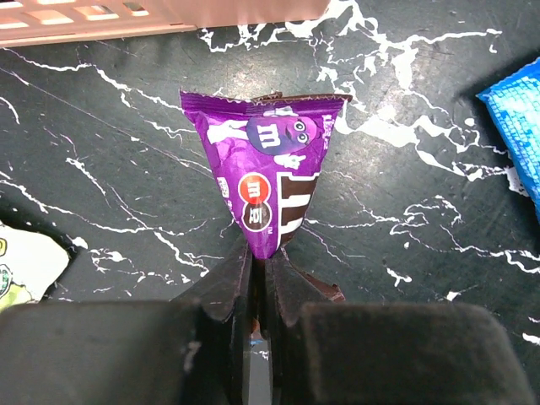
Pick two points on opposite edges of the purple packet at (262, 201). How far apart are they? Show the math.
True size: about 5.8 cm
Edge pixels: (261, 258), (265, 96)
Size in pixels = sqrt((265 - 261)^2 + (258 - 96)^2) = 162 px
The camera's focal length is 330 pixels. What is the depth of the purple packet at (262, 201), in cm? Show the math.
Depth = focal length * true size / size in pixels = 330 * 5.8 / 162 = 11.8 cm
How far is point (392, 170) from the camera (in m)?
0.175
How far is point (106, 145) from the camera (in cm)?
17.6
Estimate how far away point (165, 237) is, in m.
0.187
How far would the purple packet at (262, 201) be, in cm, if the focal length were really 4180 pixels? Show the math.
Depth = focal length * true size / size in pixels = 4180 * 5.8 / 162 = 149.7 cm
